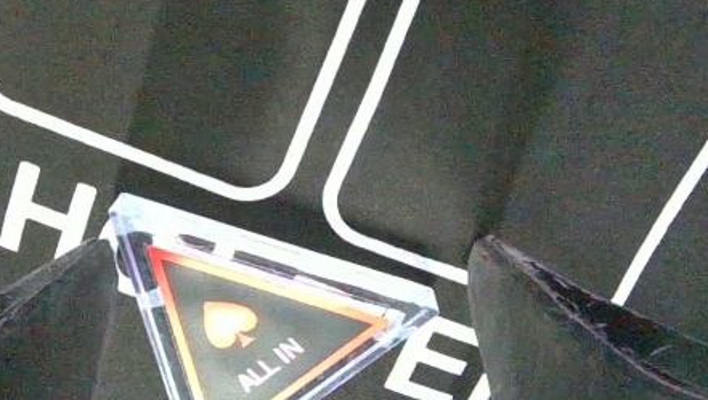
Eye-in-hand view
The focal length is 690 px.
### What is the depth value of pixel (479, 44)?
It's 138 mm away.

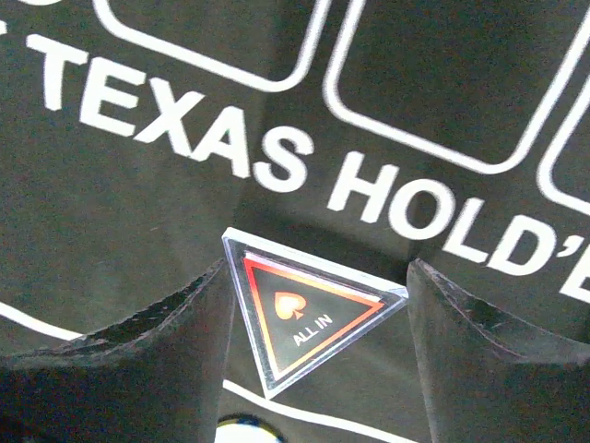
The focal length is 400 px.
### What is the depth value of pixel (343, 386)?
It's 170 mm away.

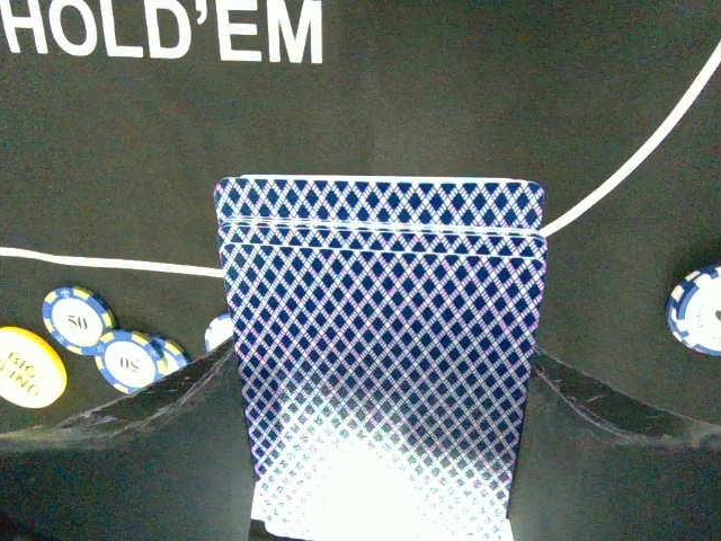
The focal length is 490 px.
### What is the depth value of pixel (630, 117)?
It's 176 mm away.

